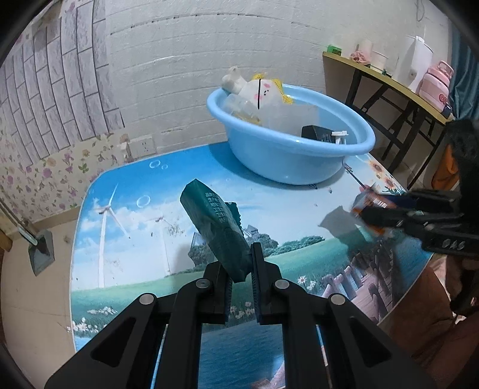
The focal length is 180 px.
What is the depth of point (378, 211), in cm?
13.4
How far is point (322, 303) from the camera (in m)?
0.065
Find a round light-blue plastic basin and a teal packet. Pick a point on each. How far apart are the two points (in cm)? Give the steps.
Round light-blue plastic basin: at (286, 158), depth: about 19.8 cm
Teal packet: at (217, 219), depth: about 8.6 cm
Gap in the image plane: about 8.4 cm
Depth gap = 19.8 - 8.6 = 11.2 cm
Total distance = sqrt(gap in the image plane^2 + depth gap^2) = sqrt(8.4^2 + 11.2^2) = 14.0 cm
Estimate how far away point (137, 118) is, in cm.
58.9
